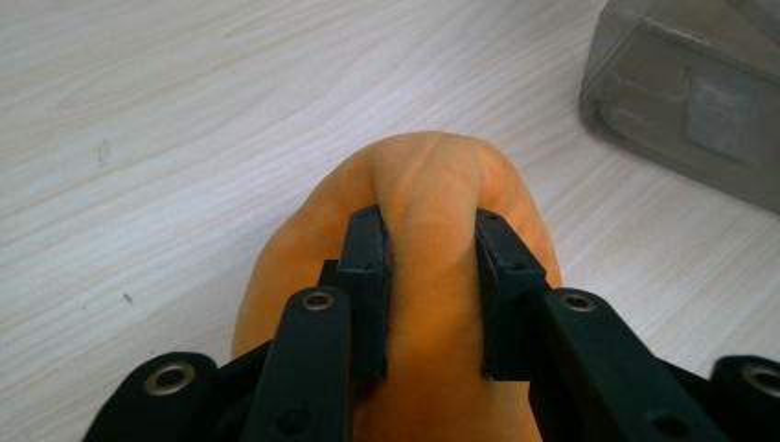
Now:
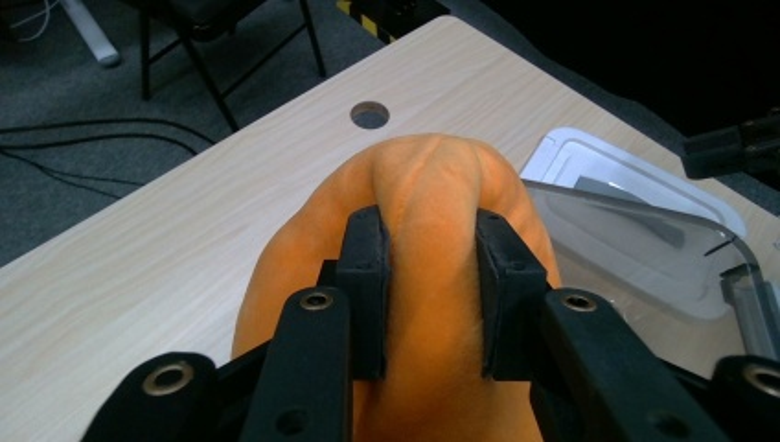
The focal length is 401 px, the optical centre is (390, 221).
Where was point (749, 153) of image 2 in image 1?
moved
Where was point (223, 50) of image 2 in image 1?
out of view
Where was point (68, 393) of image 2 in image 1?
[113, 40]
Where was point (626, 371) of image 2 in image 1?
on the gripper
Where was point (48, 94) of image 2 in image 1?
out of view
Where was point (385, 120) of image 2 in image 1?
out of view
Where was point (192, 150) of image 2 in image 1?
out of view
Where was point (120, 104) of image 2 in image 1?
out of view
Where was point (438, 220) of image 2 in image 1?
moved
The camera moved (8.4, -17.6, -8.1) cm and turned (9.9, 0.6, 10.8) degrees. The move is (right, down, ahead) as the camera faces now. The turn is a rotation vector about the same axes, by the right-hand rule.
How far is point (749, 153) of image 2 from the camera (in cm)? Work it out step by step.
Same point in image 1: it moved, so can't triangulate
Estimated depth ~ 32.3 cm
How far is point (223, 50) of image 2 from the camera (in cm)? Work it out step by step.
Same point in image 1: out of view, so can't triangulate
Estimated depth ~ 149.4 cm
